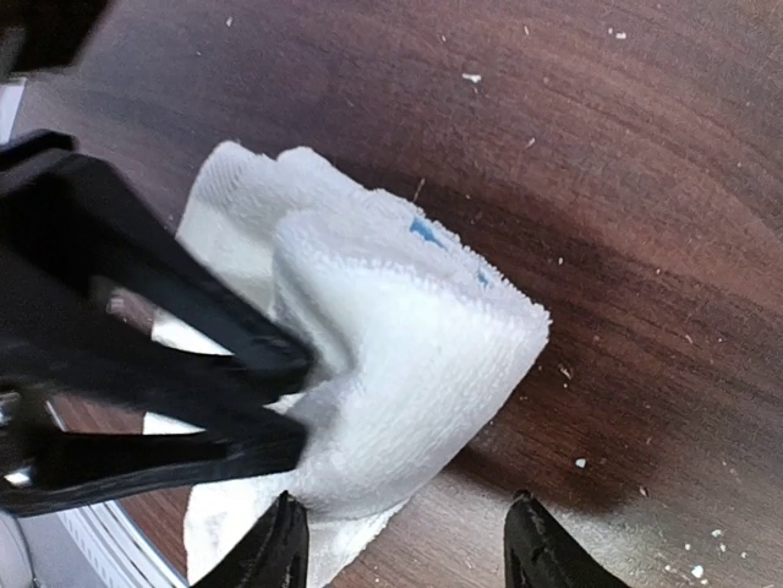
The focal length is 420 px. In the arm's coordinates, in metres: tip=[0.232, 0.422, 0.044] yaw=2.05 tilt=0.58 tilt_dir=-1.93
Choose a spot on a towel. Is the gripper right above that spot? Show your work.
Towel: at (422, 337)
Spot straight below the gripper: (444, 468)
Gap right in the picture ≈ 0.010 m (measured in the arm's xy plane; from this camera angle, the point appears left of the landing spot)
Gap up in the picture ≈ 0.045 m
Picture right, in the arm's axes = (cos(yaw), sin(yaw)) = (cos(2.05), sin(2.05)) = (-0.461, 0.887)
Picture up, in the arm's axes = (-sin(yaw), cos(yaw)) = (-0.887, -0.461)
Move = gap right × picture right + gap up × picture up = 0.010 × (-0.461, 0.887) + 0.045 × (-0.887, -0.461) = (-0.045, -0.012) m
Goal = tip + move = (0.232, 0.422) + (-0.045, -0.012) = (0.187, 0.410) m
Distance to move = √((-0.045)² + (-0.012)²) = 0.047 m
Lined up (within 0.02 m)? 0.047 ≥ 0.02, so no
